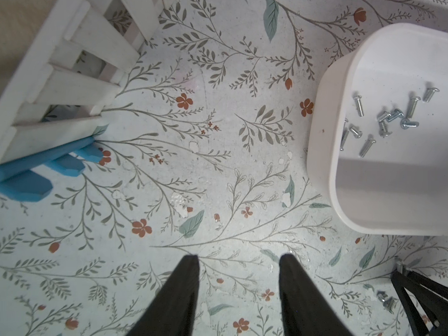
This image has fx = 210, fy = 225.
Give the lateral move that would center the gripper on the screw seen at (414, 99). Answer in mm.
right by 193 mm
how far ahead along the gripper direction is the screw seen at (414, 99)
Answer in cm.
about 17.2 cm
